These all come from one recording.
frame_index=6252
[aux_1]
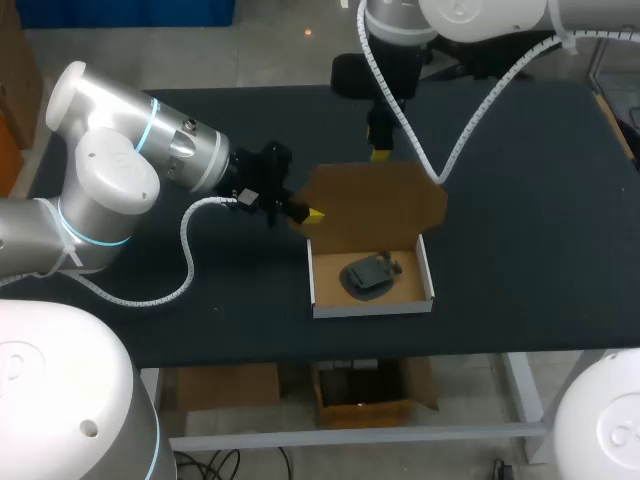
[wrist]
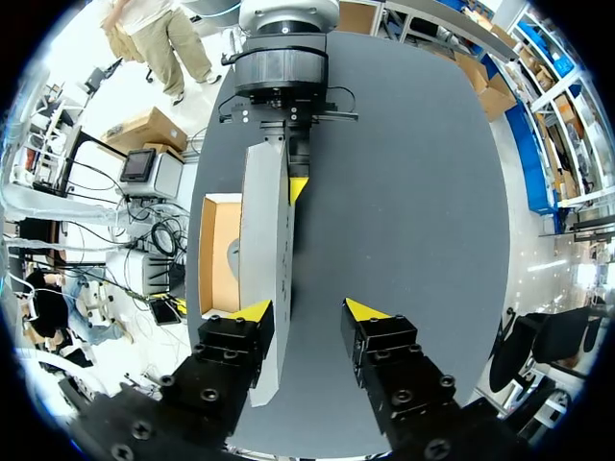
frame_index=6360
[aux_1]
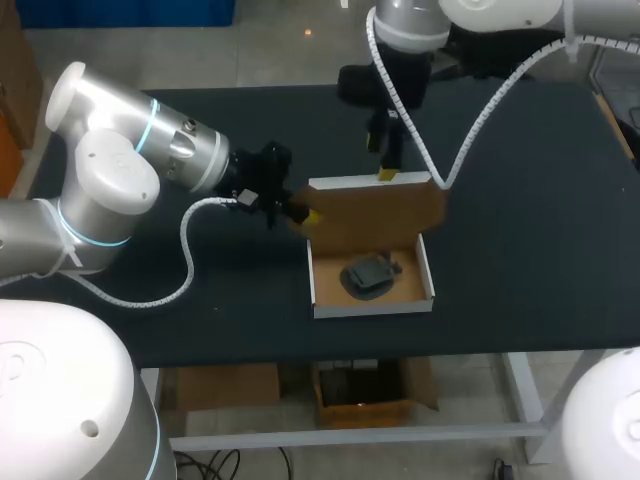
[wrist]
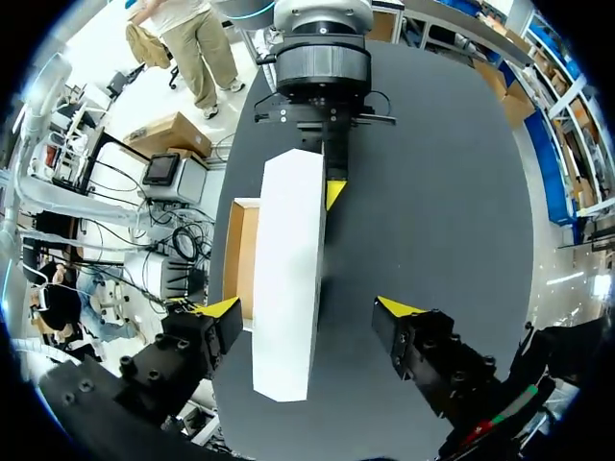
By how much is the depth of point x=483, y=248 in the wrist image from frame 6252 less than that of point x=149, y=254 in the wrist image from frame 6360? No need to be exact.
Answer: 22 inches.
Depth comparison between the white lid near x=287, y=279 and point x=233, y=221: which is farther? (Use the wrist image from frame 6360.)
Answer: Point x=233, y=221.
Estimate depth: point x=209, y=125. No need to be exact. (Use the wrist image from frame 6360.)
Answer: Approximately 51 inches.
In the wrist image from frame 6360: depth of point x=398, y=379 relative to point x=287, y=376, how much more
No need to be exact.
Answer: Approximately 6 inches.
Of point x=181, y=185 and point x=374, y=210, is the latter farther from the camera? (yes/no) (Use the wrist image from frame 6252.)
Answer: No.
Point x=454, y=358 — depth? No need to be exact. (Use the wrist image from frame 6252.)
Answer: Approximately 11 inches.
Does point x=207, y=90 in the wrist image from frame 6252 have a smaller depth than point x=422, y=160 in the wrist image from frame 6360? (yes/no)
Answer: No.
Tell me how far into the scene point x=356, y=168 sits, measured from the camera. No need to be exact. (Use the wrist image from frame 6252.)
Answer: Approximately 13 inches.
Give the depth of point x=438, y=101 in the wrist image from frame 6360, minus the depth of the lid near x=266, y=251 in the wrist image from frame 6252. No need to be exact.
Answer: 6 inches.
